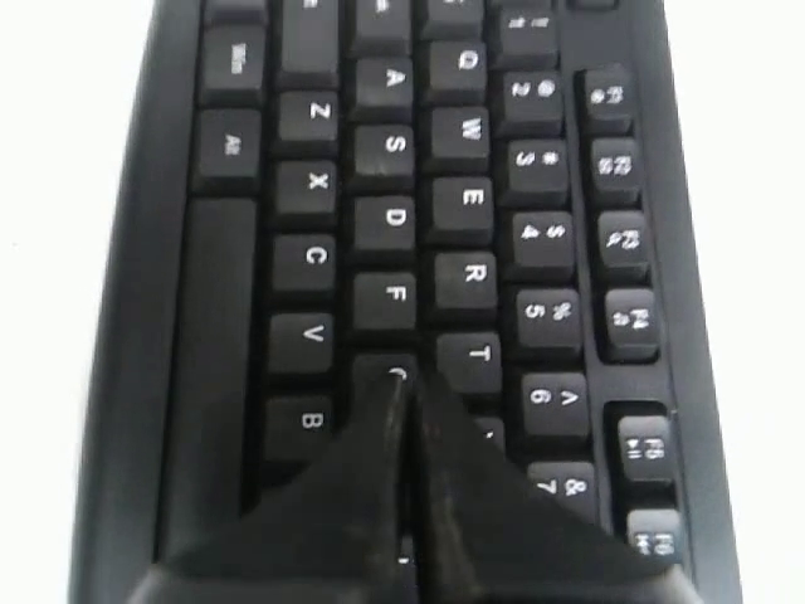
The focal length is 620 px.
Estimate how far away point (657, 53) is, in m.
0.165
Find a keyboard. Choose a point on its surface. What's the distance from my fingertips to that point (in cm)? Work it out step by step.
Where the fingertips would meet: pixel (410, 450), depth ≈ 12.0 cm
Keyboard: pixel (372, 188), depth ≈ 15.3 cm
Forward = object depth - fingertip depth = 15.3 - 12.0 = 3.3 cm
Right of the fingertips ≈ -0.9 cm
Down from the fingertips ≈ -5.6 cm
Total distance = sqrt(forward^2 + right^2 + down^2) = sqrt(3.3^2 + (-0.9)^2 + (-5.6)^2) = 6.6 cm
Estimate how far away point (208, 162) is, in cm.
15.4
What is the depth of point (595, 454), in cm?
13.8
